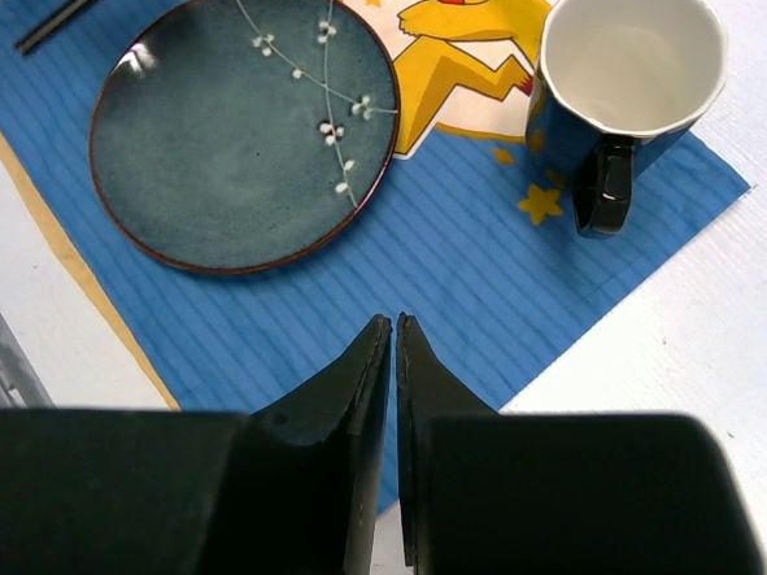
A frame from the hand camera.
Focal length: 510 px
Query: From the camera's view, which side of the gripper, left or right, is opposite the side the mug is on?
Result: Left
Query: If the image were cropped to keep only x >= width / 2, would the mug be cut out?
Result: No
